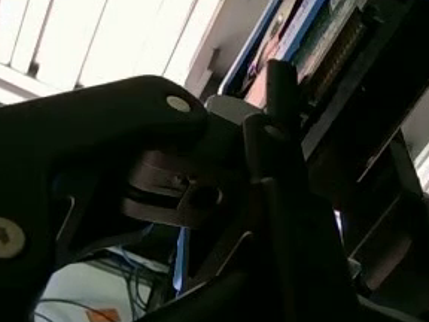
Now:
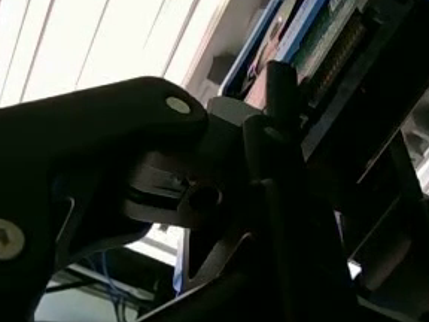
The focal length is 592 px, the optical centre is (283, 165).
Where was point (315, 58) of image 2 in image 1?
moved
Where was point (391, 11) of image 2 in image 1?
on the gripper
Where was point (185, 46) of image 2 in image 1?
out of view
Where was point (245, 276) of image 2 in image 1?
on the gripper
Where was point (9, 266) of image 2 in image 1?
on the gripper
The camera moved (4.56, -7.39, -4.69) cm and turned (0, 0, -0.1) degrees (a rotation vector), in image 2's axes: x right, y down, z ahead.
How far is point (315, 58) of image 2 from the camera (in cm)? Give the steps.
Match in image 1: it moved, so can't triangulate
Depth ~ 14.8 cm
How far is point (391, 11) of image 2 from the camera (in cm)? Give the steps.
Match in image 1: it moves with the camera, so can't triangulate
Depth ~ 12.3 cm
